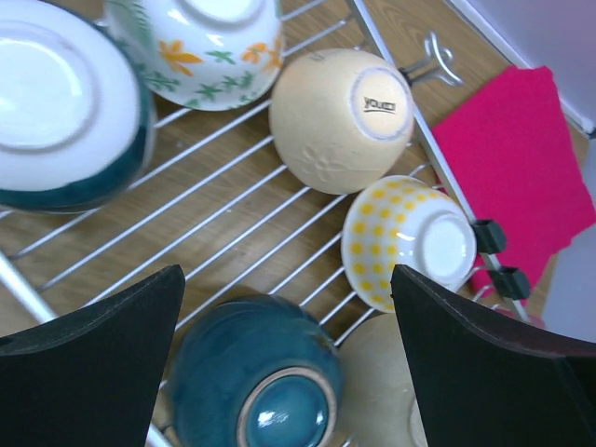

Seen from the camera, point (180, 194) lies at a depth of 11.4in.
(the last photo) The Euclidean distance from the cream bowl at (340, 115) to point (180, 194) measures 5.5in.
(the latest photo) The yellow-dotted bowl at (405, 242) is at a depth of 10.5in.
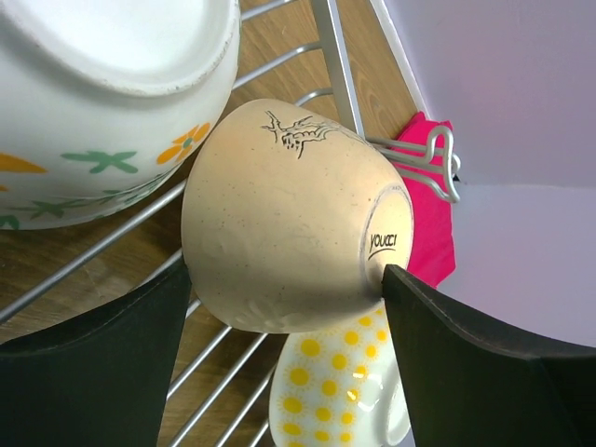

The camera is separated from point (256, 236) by 5.2in.
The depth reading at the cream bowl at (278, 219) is 5.1in.
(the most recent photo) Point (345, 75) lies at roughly 7.1in from the camera.
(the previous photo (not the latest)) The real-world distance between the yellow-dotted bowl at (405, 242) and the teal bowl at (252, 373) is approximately 5.5in.
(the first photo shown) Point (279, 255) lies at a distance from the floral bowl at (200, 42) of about 7.0in.
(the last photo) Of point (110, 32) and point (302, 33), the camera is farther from point (302, 33).
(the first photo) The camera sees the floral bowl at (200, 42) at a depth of 8.3in.
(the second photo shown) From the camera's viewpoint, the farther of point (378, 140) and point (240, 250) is point (378, 140).
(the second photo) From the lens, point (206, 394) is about 8.8in away.
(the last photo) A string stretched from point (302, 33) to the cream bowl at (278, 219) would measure 7.2in.
